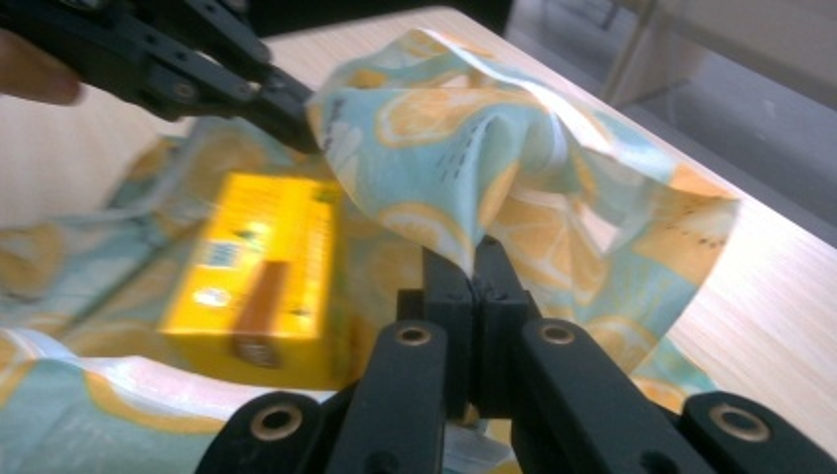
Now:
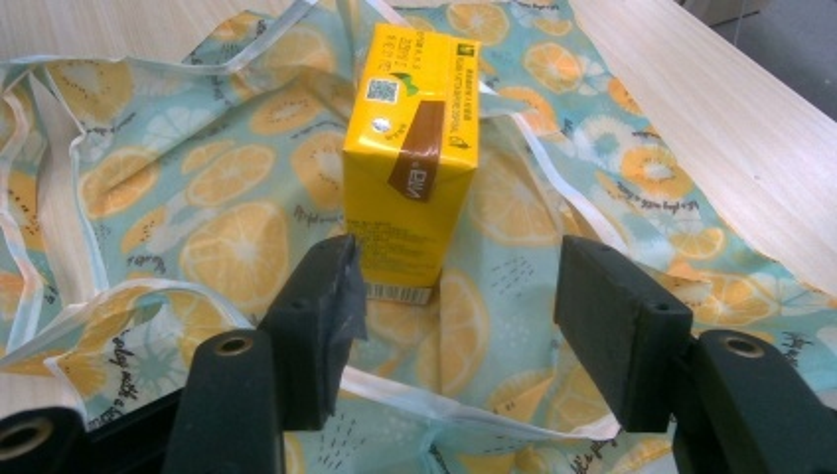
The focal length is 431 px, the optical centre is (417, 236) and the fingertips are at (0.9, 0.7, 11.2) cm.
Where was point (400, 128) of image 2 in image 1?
[235, 298]
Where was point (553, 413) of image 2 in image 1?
out of view
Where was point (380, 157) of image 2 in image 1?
[208, 335]
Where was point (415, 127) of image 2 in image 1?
[251, 296]
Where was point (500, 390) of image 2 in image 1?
out of view
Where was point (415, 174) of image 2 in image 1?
[253, 348]
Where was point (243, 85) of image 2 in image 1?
[165, 221]
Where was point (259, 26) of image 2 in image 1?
[176, 152]
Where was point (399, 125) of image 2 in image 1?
[234, 294]
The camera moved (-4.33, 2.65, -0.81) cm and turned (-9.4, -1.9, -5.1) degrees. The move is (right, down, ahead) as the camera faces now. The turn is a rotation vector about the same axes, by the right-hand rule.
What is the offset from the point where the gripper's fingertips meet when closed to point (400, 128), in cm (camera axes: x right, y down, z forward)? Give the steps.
In image 1: (235, 298)
Lens distortion: small
Without the rotation = (235, 298) rotated by (9.4, 1.9, 5.1) degrees = (251, 211)
Shift in x = 251 - 400 = -149 px
Pixels from centre = 251 - 417 = -166 px
Depth = (focal length · move right - pixels from centre · move ahead) / shift = (431 · (-4.33) - (-166) · (-0.81)) / (-149) = (-1866.23 - 134.46) / (-149) = -2000.69 / (-149) = 13.4 cm
Right of the camera = (x - centre x) · depth / focal length = (400 - 417) · 13.4 / 431 = -0.5 cm
Down from the camera = (y - centre y) · depth / focal length = (128 - 236) · 13.4 / 431 = -3.4 cm
From the fingertips = (right, down, depth) - fingertips = (-0.5, -3.4, 13.4) - (0.9, 0.7, 11.2) = (-1.4, -4.1, 2.2) cm
Between the fingers? no
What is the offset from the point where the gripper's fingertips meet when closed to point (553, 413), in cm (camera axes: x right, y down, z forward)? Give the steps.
In image 1: out of view, so can't triangulate
Estimated depth ≈ 16.0 cm
Right of the camera = (x - centre x) · depth / focal length = (553 - 417) · 16.0 / 431 = 5.0 cm
Down from the camera = (y - centre y) · depth / focal length = (413 - 236) · 16.0 / 431 = 6.6 cm
From the fingertips = (right, down, depth) - fingertips = (5.0, 6.6, 16.0) - (0.9, 0.7, 11.2) = (4.1, 5.9, 4.8) cm
Between the fingers? no
